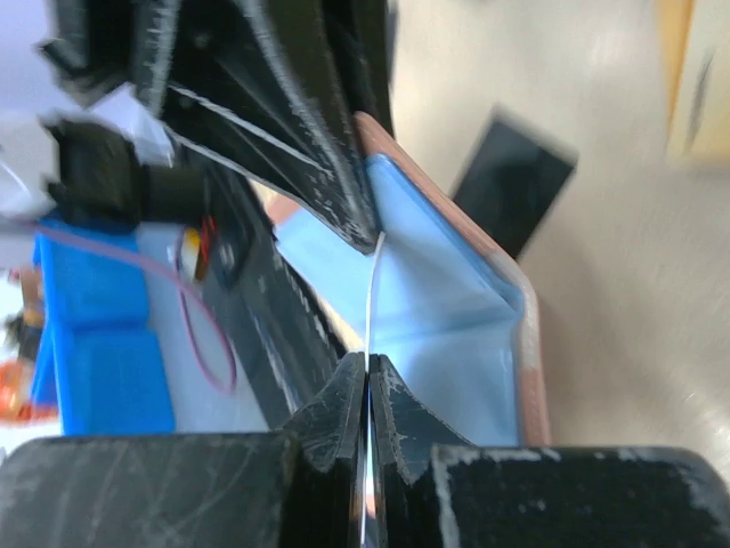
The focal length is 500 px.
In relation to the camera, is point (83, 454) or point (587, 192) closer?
point (83, 454)

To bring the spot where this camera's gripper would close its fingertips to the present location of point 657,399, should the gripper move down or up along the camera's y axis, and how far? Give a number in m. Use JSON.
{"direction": "down", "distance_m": 0.019}

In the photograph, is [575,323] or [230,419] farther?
[230,419]

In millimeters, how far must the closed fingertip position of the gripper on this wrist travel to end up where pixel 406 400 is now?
47

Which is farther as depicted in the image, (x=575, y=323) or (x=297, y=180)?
(x=575, y=323)

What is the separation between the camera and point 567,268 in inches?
8.23

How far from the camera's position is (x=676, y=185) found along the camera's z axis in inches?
6.95

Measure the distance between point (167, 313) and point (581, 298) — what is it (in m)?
0.51

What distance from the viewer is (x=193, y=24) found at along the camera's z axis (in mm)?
124

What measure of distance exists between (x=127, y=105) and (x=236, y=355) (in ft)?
1.34

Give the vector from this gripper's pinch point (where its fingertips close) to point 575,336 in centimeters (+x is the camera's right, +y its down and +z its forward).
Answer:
(8.8, -0.2, 5.9)

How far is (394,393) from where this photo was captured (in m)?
0.11

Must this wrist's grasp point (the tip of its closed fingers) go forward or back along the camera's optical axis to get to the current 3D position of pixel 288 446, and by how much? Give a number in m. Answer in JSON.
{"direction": "back", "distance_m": 0.114}

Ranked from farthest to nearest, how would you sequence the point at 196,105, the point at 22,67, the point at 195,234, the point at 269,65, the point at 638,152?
the point at 22,67, the point at 195,234, the point at 638,152, the point at 196,105, the point at 269,65

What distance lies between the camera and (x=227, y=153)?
5.94 inches

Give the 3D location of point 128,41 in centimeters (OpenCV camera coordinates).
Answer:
(-6.2, -6.0, 13.0)

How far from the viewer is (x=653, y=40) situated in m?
0.18

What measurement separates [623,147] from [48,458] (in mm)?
209

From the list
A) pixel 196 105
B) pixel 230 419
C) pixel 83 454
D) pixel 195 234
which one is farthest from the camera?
pixel 195 234

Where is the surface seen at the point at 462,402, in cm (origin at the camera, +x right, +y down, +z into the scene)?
(2.9, 3.8, 14.5)

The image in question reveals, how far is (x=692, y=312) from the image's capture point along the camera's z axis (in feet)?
0.56

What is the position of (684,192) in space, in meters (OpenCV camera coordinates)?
(0.115, -0.029, 0.174)

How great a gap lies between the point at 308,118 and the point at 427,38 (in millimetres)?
178

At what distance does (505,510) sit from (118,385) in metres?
0.61

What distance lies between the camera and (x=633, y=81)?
188 mm

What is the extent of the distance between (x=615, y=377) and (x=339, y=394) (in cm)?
13.9

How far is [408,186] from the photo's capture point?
0.453 feet
